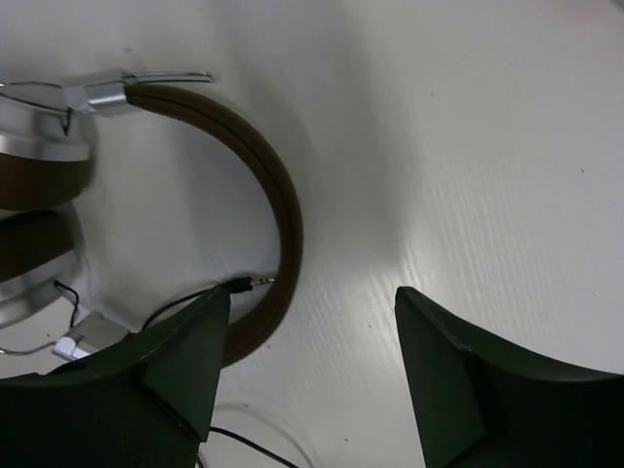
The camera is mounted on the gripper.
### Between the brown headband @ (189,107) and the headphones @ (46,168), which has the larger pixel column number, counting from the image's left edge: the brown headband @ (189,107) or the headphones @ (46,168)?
The brown headband

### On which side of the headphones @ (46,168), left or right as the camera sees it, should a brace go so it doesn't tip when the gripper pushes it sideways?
Left

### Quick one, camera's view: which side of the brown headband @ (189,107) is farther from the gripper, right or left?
Left

